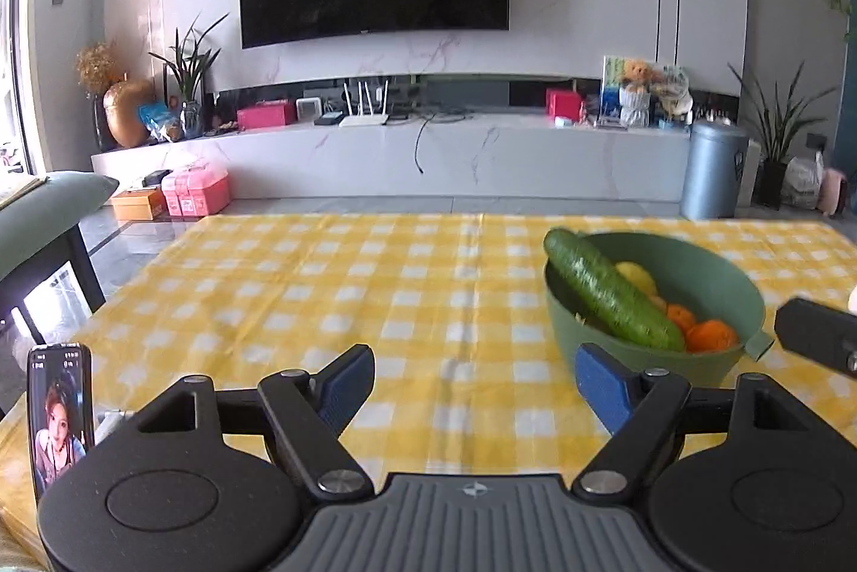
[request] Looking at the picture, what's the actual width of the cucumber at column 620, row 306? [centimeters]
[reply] approx. 3.3 cm
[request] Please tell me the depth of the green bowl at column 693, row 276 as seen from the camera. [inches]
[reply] approx. 16.1 in
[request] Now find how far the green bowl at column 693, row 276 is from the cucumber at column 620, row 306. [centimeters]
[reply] approx. 16.5 cm
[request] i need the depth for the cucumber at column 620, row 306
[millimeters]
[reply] approx. 296 mm
